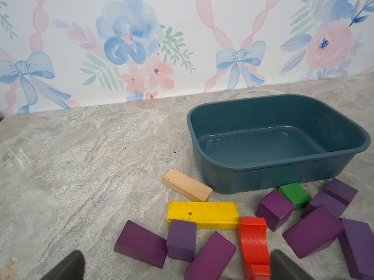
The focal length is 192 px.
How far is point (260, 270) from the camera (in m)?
0.18
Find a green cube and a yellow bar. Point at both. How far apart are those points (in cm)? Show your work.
Green cube: pixel (294, 195), depth ≈ 25.5 cm
Yellow bar: pixel (202, 215), depth ≈ 24.2 cm
Offset in the image plane ≈ 12.6 cm
Depth offset = 25.5 − 24.2 = 1.3 cm
Total distance = √(offset in the image plane² + depth offset²) = √(12.6² + 1.3²) = 12.7 cm
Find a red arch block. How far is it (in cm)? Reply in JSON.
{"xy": [252, 241], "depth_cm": 21.4}
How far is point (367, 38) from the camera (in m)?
0.56
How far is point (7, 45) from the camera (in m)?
0.44
